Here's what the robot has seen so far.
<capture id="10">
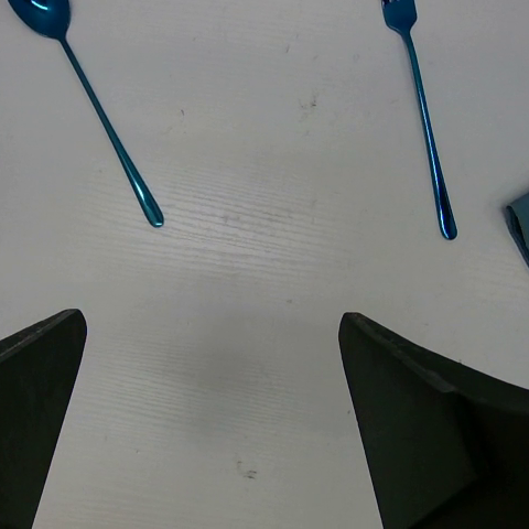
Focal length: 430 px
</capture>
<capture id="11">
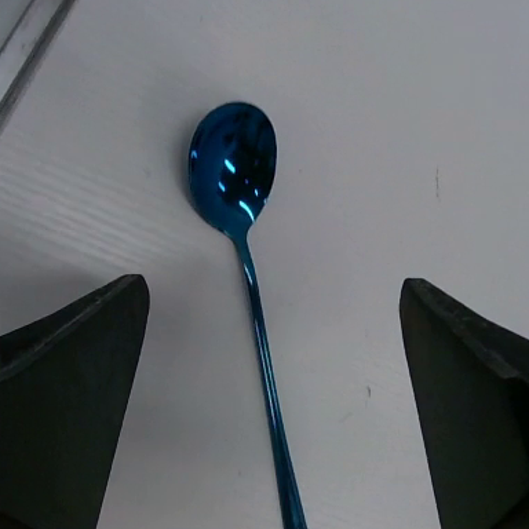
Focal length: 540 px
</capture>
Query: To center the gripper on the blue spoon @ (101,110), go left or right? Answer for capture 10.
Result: Left, judging by the image.
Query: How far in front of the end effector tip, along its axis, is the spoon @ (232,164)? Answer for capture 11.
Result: Roughly 7 centimetres ahead of the tips.
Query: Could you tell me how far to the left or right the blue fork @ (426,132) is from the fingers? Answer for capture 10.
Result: That's 15 centimetres right.
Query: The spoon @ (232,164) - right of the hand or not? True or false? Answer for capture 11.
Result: false
